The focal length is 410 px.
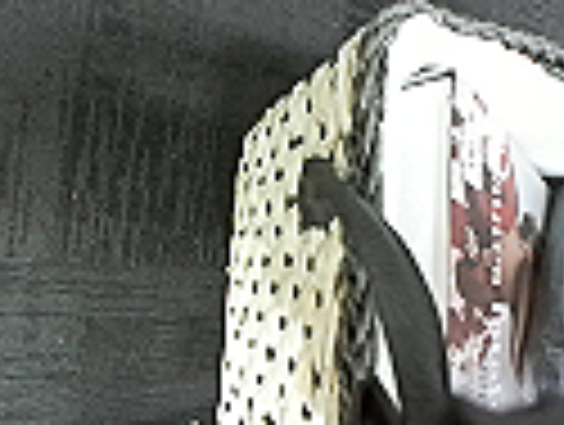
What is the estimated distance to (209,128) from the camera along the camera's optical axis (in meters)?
0.41

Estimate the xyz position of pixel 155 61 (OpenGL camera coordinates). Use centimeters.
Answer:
(-11.5, 13.9, -38.7)

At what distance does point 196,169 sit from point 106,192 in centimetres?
8.4

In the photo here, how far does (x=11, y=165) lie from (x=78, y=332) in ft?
0.52

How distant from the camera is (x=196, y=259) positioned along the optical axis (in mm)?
423

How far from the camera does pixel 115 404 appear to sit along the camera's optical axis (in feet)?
1.34

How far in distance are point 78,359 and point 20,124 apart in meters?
0.21

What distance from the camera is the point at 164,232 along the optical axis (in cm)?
40.8

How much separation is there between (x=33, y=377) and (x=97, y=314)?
0.07 metres

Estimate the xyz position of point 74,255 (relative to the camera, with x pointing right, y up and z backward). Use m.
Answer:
(-0.186, -0.039, -0.379)

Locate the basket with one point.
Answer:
[282, 282]

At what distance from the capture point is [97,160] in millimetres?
377

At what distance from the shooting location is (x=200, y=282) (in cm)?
42.8

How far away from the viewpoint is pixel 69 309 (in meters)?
0.38

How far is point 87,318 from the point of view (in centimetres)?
38.9
